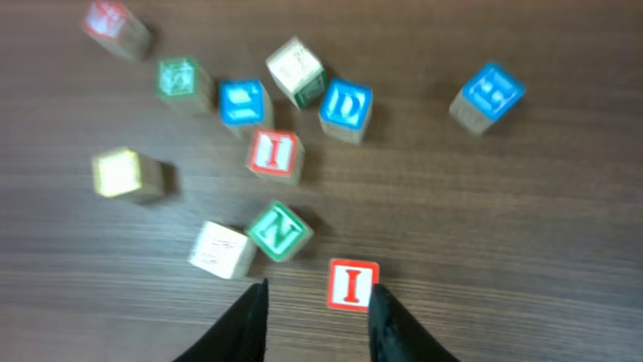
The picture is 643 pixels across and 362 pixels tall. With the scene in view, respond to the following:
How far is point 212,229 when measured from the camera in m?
0.217

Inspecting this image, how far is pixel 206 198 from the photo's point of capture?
25.4 cm

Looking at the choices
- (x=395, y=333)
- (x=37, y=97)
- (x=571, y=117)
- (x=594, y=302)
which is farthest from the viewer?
(x=37, y=97)

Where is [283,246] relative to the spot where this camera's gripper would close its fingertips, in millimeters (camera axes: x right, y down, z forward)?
(-22, 8, 114)

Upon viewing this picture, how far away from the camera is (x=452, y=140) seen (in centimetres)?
24.1

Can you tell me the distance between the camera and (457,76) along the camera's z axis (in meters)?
0.251

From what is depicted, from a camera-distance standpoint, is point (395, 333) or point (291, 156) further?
point (291, 156)

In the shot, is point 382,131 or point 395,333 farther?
point 382,131

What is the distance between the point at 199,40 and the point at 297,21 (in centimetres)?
8.9

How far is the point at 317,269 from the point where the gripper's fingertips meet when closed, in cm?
14.1

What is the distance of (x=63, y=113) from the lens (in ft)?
0.942

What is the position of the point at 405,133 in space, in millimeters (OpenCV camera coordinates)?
(66, -35, 246)

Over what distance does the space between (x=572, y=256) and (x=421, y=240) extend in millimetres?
98

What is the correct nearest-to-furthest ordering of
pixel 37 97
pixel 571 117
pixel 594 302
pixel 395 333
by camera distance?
pixel 395 333 → pixel 594 302 → pixel 571 117 → pixel 37 97

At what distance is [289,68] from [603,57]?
234 millimetres

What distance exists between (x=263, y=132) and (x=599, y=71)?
0.251m

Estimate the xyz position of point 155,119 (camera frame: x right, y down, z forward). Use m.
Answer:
(-0.138, -0.051, 0.274)

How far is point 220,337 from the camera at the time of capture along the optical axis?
0.063 m

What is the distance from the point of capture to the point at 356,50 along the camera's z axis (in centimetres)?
26.6

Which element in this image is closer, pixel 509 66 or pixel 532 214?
pixel 532 214

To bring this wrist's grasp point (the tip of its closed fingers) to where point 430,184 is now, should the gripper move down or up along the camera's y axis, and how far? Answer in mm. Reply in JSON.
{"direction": "up", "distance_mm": 31}

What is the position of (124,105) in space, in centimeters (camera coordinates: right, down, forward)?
(-16.9, -6.5, 28.1)

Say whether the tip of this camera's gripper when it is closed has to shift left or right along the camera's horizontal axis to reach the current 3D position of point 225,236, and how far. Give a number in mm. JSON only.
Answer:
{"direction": "left", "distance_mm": 61}

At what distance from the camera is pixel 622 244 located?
21.3 cm

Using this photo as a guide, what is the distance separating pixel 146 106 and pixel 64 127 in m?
0.077

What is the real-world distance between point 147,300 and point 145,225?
0.056m

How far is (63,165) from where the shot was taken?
0.276 m
